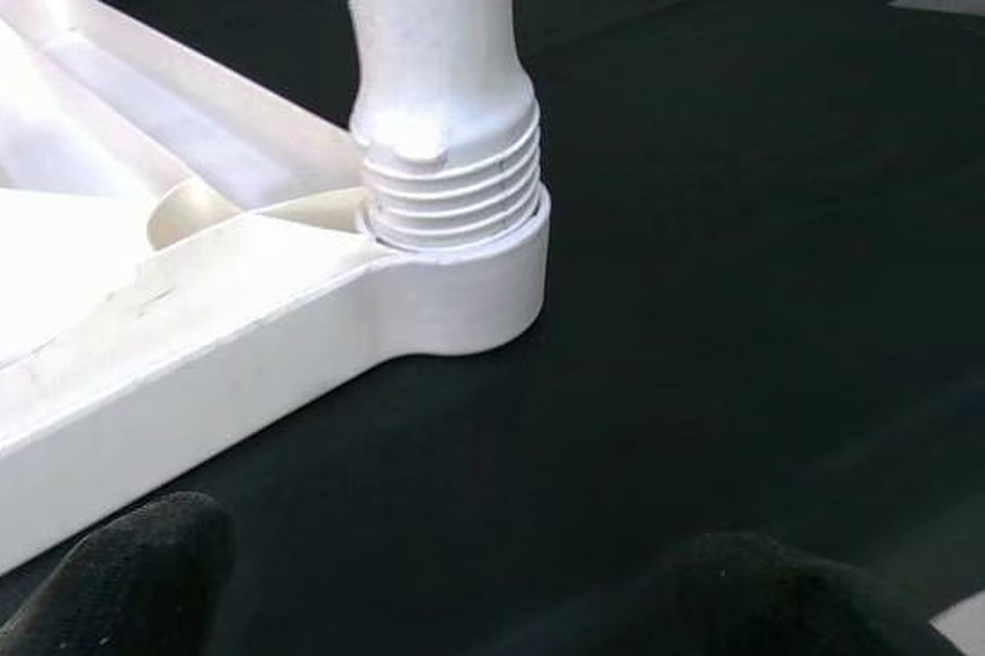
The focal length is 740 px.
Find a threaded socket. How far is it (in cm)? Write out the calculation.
Position in the image: (450, 199)
Edge pixels: (363, 220), (540, 167)
Size in pixels = sqrt((540 - 363)**2 + (220 - 167)**2) = 185 px
True size ~ 4.8 cm
Depth = focal length * true size / size in pixels = 740 * 4.8 / 185 = 19.2 cm
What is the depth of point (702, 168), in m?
0.27
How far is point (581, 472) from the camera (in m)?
0.18
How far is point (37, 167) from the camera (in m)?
0.31
